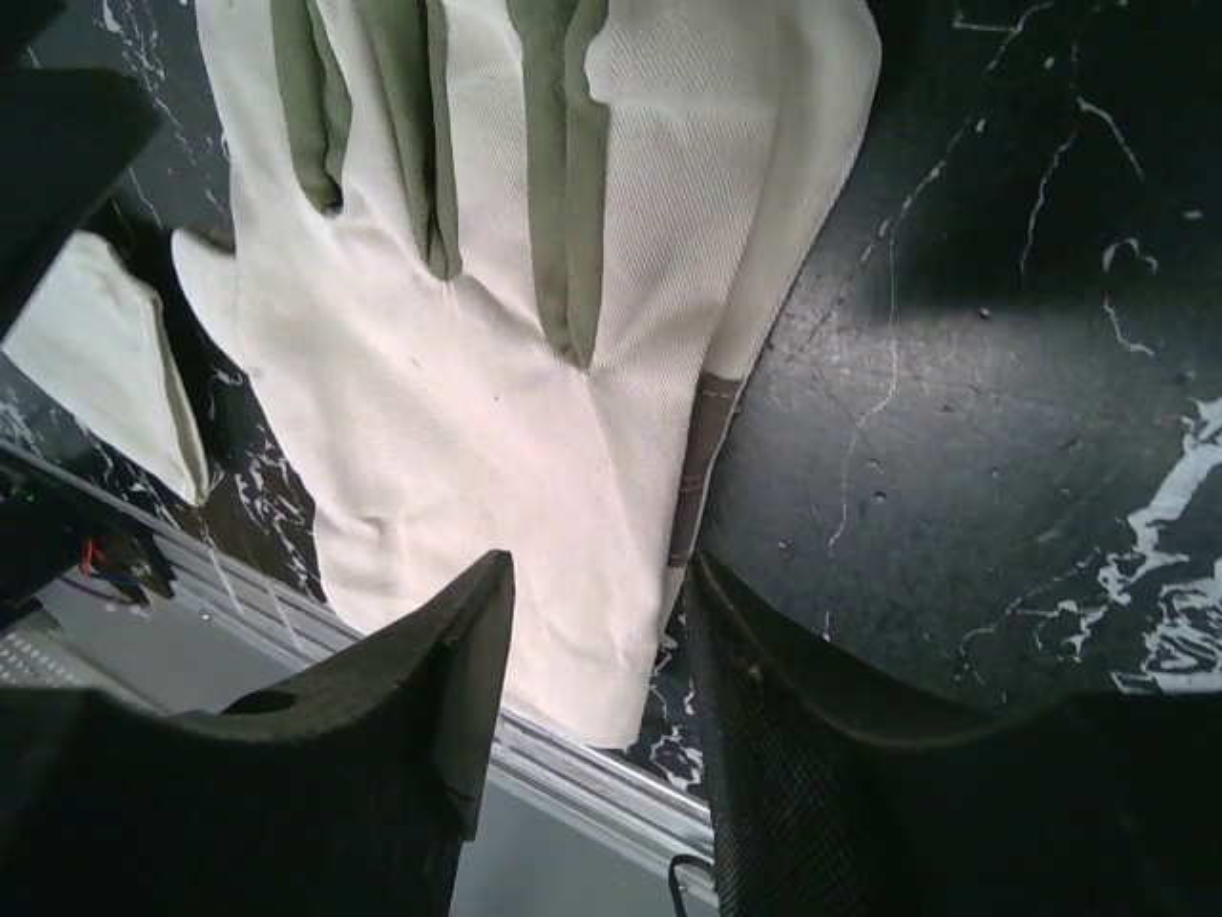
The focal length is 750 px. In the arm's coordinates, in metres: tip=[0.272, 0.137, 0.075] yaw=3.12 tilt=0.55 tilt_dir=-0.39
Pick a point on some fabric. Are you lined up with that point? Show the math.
Fabric: at (443, 434)
Where the gripper would land: (685, 460)
Offset right in the image: about -0.077 m
Offset up in the image: about -0.022 m, after correcting for the viewing angle (in raw pixels, the point is above the landing spot)
Image right, in the arm's axes = (cos(yaw), sin(yaw)) = (cos(3.12), sin(3.12)) = (-1.000, 0.022)
Image up, in the arm's axes = (-sin(yaw), cos(yaw)) = (-0.022, -1.000)
Move = offset right * image right + offset up * image up = -0.077 * (-1.000, 0.022) + (-0.022) * (-0.022, -1.000) = (0.077, 0.020) m
Goal = tip + move = (0.272, 0.137) + (0.077, 0.020) = (0.349, 0.157) m
Length of the move = sqrt(0.077^2 + 0.020^2) = 0.080 m
Lined up (within 0.02 m)? 0.080 >= 0.02, so no
